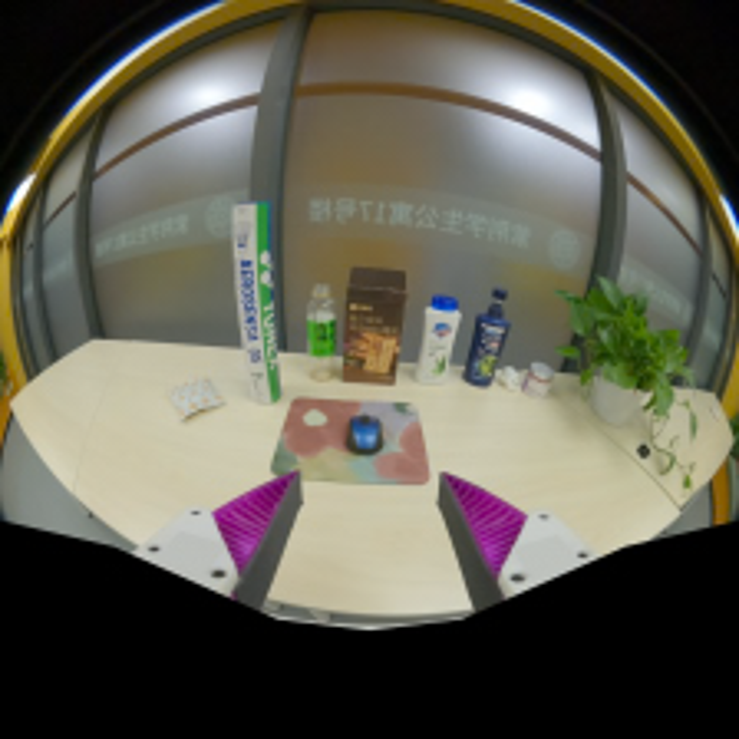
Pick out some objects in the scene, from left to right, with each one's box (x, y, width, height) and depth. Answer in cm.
1. white tissue packet: [172, 379, 52, 40]; 52.0 cm
2. floral mouse pad: [271, 399, 158, 86]; 48.7 cm
3. white bottle: [307, 284, 30, 99]; 57.0 cm
4. brown box: [343, 267, 63, 119]; 54.5 cm
5. blue computer mouse: [346, 416, 37, 39]; 46.0 cm
6. white bottle: [416, 294, 46, 89]; 58.5 cm
7. dark blue pump bottle: [462, 287, 49, 99]; 59.5 cm
8. crumpled white tissue: [495, 366, 30, 27]; 66.3 cm
9. small white jar: [521, 363, 33, 36]; 61.0 cm

